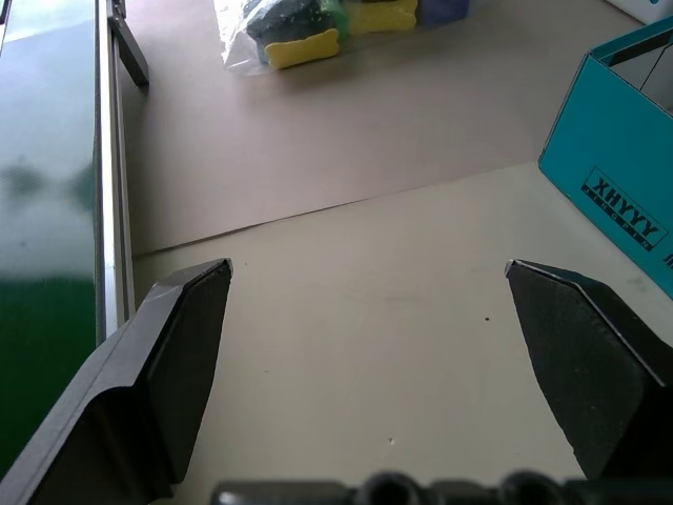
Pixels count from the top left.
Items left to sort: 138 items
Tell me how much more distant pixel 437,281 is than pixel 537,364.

16 centimeters.

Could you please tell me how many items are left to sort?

There are 138 items left to sort.

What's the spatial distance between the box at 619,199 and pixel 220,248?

26 centimeters.

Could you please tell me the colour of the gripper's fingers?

Black

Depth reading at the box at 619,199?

25 centimeters.

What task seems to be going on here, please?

Unclear; the open gripper is empty over a table.

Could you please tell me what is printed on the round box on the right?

The box isn't round; it has straight edges and reads "XHYYY".

